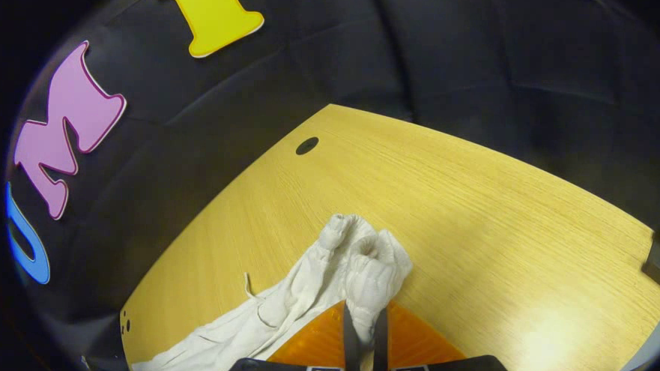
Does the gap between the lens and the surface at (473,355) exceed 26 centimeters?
No
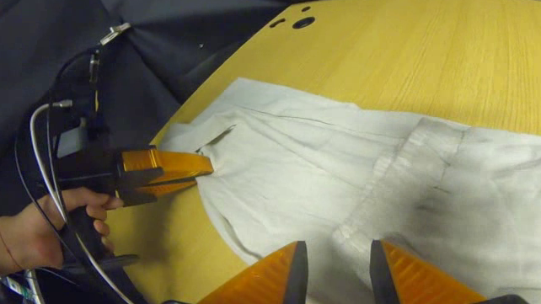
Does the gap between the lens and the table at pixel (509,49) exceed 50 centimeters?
No
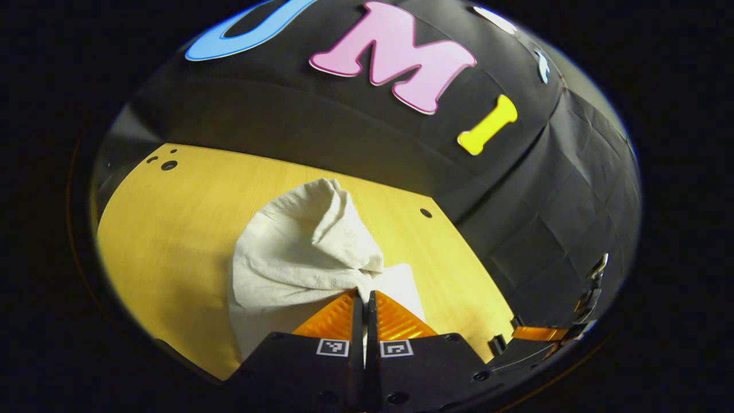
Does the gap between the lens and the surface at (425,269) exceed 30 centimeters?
Yes
